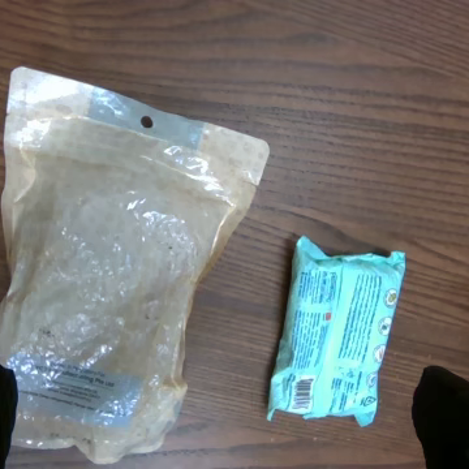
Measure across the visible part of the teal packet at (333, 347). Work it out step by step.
True size ≈ 11.5 cm
Opposite edges: (321, 416), (350, 255)
Size in pixels = sqrt((350 - 321)^2 + (416 - 255)^2) = 164 px
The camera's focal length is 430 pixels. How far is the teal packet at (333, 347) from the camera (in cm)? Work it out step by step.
Depth = focal length * true size / size in pixels = 430 * 11.5 / 164 = 30.2 cm
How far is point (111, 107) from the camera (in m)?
0.25
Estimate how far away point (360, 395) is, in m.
0.29
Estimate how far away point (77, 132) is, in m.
0.25
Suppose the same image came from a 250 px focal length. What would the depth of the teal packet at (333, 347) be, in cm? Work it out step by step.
Depth = focal length * true size / size in pixels = 250 * 11.5 / 164 = 17.5 cm
